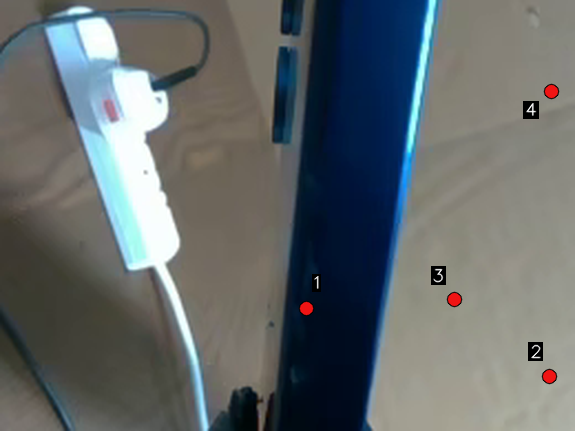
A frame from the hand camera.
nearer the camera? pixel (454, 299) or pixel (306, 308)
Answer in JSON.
{"value": "pixel (306, 308)"}
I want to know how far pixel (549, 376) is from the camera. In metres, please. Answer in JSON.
{"value_m": 0.92}
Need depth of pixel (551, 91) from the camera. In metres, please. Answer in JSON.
{"value_m": 0.85}
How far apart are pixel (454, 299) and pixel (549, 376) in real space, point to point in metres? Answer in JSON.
{"value_m": 0.15}
